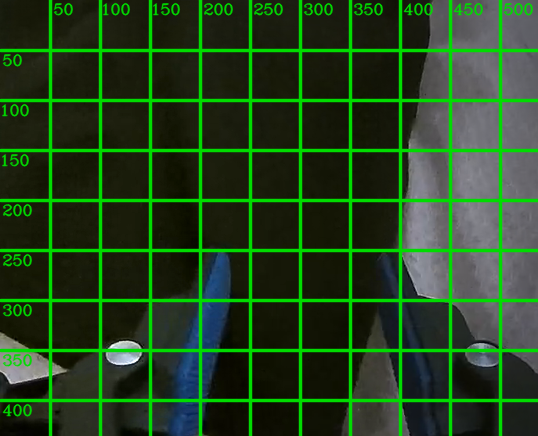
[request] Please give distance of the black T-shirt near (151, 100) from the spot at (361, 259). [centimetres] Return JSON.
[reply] {"answer_cm": 10.5}
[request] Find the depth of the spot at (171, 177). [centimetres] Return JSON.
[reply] {"answer_cm": 16.8}
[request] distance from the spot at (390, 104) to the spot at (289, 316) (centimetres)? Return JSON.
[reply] {"answer_cm": 7.7}
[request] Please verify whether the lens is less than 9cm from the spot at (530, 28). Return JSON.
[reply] {"answer": false}
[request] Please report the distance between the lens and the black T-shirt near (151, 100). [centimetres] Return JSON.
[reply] {"answer_cm": 18.5}
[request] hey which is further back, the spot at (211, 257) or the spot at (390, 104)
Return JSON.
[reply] {"answer": "spot at (390, 104)"}
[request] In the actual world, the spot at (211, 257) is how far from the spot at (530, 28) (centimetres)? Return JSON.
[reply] {"answer_cm": 17.0}
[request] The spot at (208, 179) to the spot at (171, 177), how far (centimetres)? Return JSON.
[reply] {"answer_cm": 1.7}
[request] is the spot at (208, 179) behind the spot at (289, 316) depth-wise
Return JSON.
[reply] {"answer": true}
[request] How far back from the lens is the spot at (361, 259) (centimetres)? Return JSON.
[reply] {"answer_cm": 13.9}
